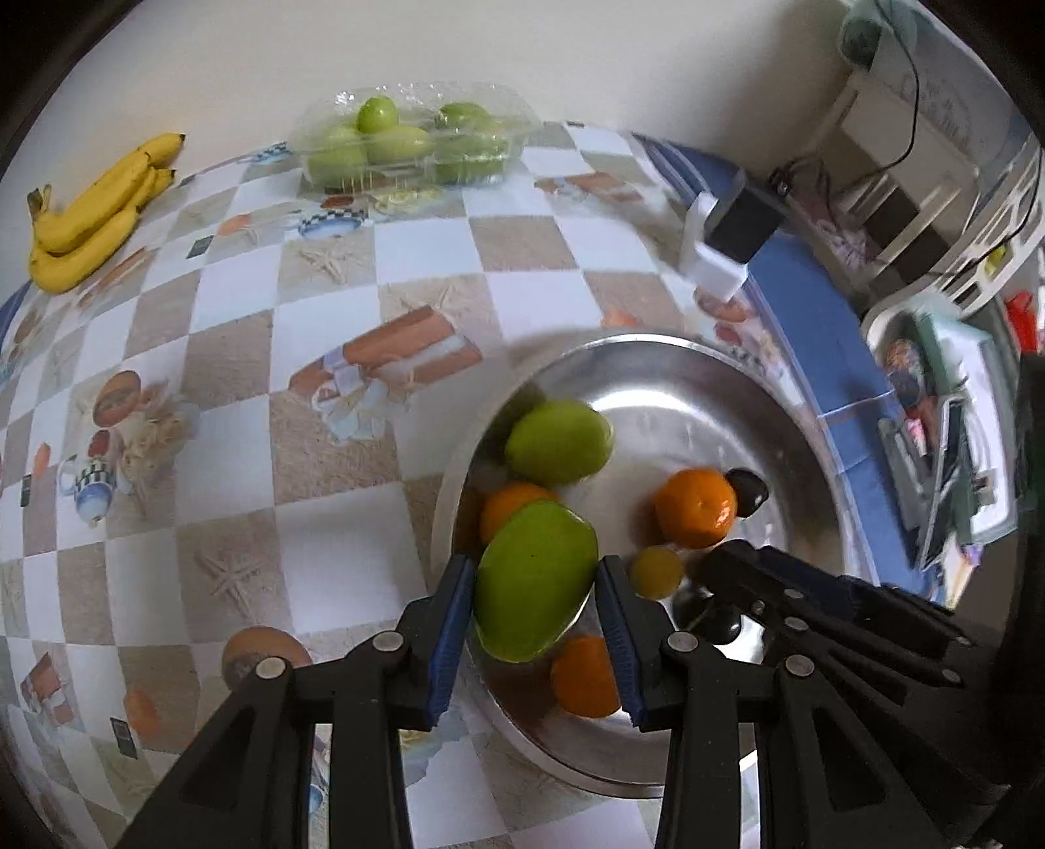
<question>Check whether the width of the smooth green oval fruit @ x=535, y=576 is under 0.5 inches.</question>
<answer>No</answer>
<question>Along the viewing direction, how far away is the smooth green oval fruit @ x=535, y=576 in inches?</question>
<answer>4</answer>
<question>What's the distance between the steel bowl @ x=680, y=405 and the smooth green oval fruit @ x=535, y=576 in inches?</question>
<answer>6</answer>
